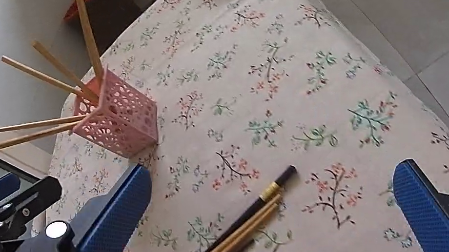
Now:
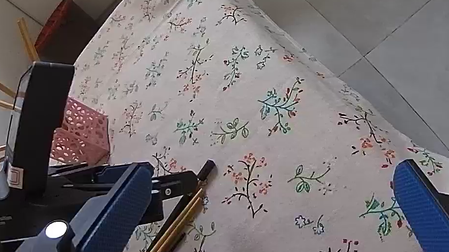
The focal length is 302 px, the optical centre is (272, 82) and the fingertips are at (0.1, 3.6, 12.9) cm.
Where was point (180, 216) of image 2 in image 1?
[250, 221]
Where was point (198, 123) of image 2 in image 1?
[276, 124]
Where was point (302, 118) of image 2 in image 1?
[395, 133]
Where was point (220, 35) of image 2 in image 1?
[301, 36]
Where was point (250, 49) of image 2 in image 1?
[337, 56]
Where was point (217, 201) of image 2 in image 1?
[296, 208]
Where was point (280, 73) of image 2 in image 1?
[373, 85]
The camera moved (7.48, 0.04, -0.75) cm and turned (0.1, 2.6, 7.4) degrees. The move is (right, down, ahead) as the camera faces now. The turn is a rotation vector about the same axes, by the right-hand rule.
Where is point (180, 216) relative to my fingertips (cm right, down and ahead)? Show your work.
Same point in image 1: (250, 221)
Lens distortion: too large to triangulate
Depth by eye ≈ 26.4 cm
Right of the camera ≈ -9.0 cm
Down from the camera ≈ 13.1 cm
Offset = (right, down, depth) - fingertips = (-9.0, 13.1, 26.4) - (0.1, 3.6, 12.9) = (-9.1, 9.5, 13.5) cm
Between the fingers? no
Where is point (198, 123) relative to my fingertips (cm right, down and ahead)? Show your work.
Same point in image 1: (276, 124)
Lens distortion: small
Corrected for the turn = (276, 124) rotated by (-0.1, -2.6, -7.4) degrees = (268, 125)
Disparity in x = 268 - 198 = 70 px
Pixels from centre = 268 - 272 = -4 px
Depth = (focal length × move right - pixels from centre × move ahead) / disparity = (302 × 7.48 - (-4) × (-0.75)) / 70 = (2258.96 - 3) / 70 = 2255.96 / 70 = 32.2 cm
Right of the camera ≈ -8.1 cm
Down from the camera ≈ 4.5 cm
Offset = (right, down, depth) - fingertips = (-8.1, 4.5, 32.2) - (0.1, 3.6, 12.9) = (-8.2, 0.9, 19.3) cm
Between the fingers? no
